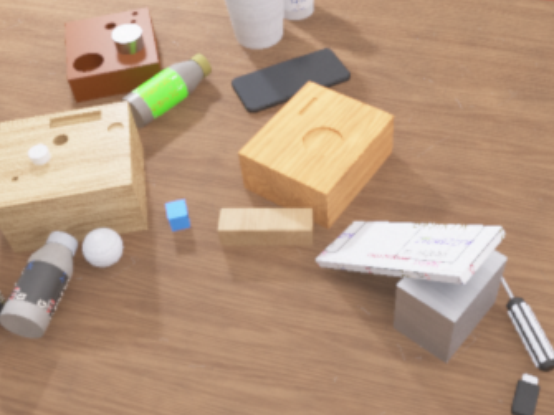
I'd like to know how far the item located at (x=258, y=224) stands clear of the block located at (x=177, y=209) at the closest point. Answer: 4 cm
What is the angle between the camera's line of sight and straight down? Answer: 40 deg
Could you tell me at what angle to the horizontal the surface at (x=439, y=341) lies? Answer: 90 deg
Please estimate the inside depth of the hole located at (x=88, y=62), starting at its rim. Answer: 2 cm
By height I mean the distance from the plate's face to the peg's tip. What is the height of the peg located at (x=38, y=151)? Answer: 1 cm
